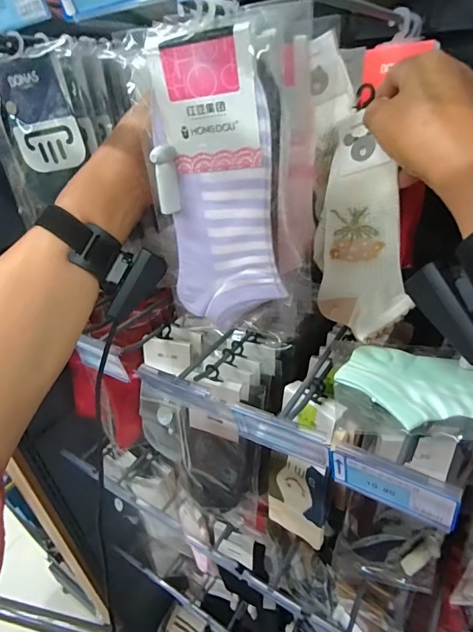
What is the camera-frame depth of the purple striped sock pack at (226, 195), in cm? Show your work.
Edge pixels: (194, 33), (244, 322)
Physical span across the line of sight ≈ 22.7 cm
Span in the image = √((244 - 194)² + (322 - 33)²) = 293 px
Focal length ≈ 400 px
Depth = focal length · physical span / span in the image = 400 · 22.7 / 293 = 31.0 cm
